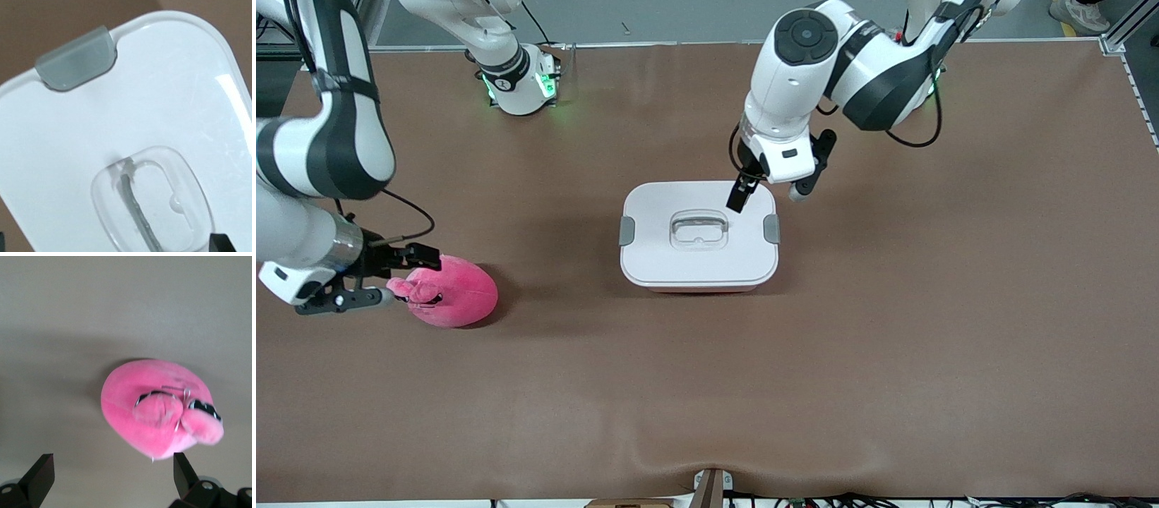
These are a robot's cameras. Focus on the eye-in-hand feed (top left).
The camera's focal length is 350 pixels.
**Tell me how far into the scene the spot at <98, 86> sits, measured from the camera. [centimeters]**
28.4cm

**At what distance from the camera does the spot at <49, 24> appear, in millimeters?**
414mm

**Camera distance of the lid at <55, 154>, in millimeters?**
301mm

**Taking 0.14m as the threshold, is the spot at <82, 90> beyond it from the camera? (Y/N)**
Y

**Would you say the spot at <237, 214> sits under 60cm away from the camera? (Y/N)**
Y

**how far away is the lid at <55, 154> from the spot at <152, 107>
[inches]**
3.6in

